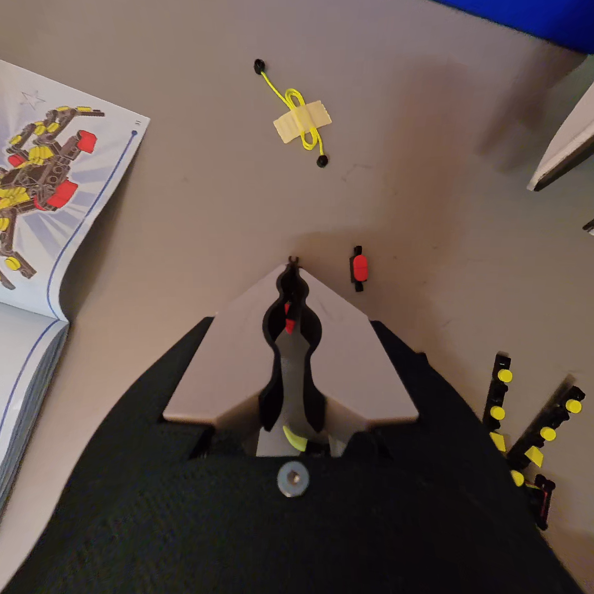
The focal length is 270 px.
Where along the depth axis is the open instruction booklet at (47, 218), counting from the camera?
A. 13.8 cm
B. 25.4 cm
A
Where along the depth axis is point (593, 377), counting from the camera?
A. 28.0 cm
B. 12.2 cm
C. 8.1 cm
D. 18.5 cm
D
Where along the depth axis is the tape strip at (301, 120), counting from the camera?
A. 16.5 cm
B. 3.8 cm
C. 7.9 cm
A
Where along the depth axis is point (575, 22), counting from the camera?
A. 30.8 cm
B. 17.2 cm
B
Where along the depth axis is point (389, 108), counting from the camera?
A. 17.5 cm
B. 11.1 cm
A
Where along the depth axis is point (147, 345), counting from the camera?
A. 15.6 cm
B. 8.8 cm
A
